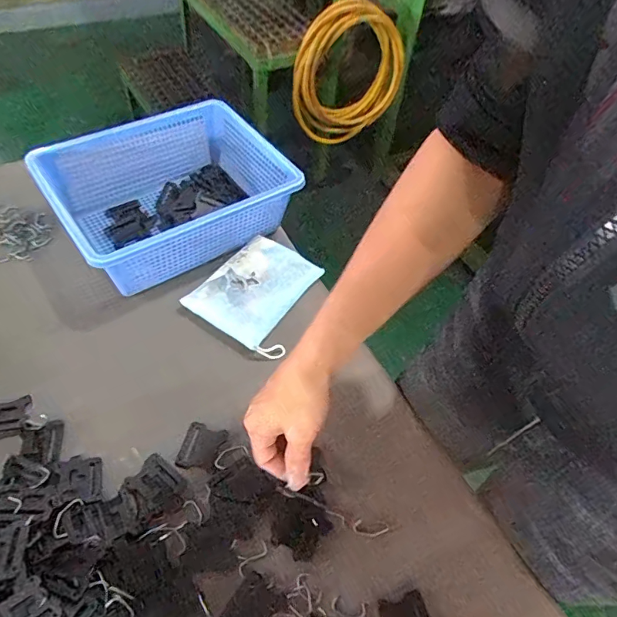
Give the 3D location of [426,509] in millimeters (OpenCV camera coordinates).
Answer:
(120, 208, 464)

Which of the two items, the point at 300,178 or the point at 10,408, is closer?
the point at 10,408

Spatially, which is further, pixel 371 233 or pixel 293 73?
pixel 293 73

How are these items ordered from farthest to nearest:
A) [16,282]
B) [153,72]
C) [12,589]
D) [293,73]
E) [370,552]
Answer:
[153,72] → [293,73] → [16,282] → [370,552] → [12,589]

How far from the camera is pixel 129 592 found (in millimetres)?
384

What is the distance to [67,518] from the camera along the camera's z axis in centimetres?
40.9

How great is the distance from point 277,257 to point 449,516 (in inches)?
15.08

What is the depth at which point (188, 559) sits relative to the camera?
0.412 meters

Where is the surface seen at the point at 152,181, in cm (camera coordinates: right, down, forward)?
(-25.0, -20.0, 73.1)

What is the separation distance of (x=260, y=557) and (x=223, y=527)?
0.045 m

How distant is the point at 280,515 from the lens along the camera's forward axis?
0.448 m

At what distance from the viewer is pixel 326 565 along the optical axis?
0.427m

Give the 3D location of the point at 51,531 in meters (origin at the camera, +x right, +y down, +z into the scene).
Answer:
(-0.235, 0.204, 0.397)

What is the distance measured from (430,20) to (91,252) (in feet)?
4.859

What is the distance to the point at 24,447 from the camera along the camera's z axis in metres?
0.460

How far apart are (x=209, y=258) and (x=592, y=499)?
1.687 feet

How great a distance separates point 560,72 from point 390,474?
381 mm

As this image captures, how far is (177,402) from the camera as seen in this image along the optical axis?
52.7 cm

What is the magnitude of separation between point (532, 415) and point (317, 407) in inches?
6.57

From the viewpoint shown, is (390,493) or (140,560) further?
(390,493)

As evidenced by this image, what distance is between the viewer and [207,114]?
73.2 cm

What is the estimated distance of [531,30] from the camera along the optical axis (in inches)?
10.10

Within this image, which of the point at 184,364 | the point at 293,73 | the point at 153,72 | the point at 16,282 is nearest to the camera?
the point at 184,364
